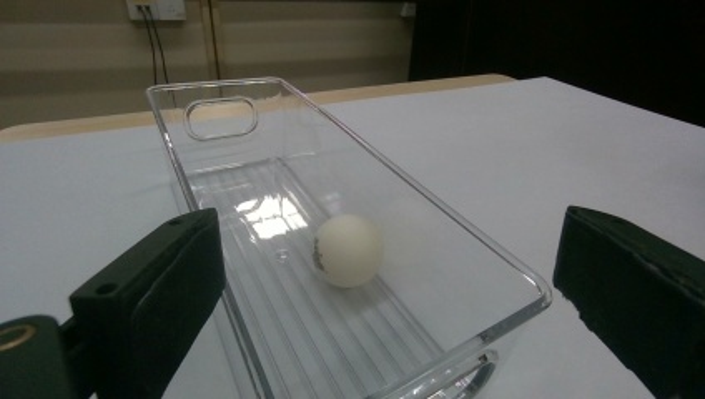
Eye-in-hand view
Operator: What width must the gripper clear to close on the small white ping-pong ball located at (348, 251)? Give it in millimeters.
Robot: Looks like 36 millimeters.
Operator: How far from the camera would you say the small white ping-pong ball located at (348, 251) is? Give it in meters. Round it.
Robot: About 0.19 meters from the camera.
